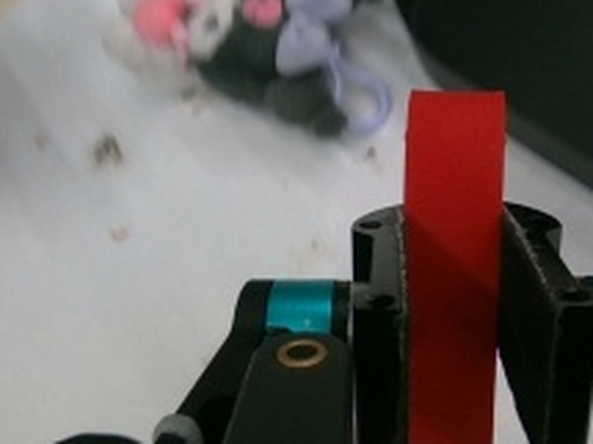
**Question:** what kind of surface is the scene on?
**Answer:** a stained white surface

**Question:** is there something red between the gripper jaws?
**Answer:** yes, a flat red strip

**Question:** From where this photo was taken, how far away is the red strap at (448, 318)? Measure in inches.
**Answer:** about 3.4 inches

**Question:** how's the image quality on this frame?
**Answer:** It's low-res and soft, with the background items noticeably blurry.

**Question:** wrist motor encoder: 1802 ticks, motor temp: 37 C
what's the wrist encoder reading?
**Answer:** 1802 ticks

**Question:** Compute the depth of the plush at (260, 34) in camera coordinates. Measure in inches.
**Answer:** about 10.6 inches

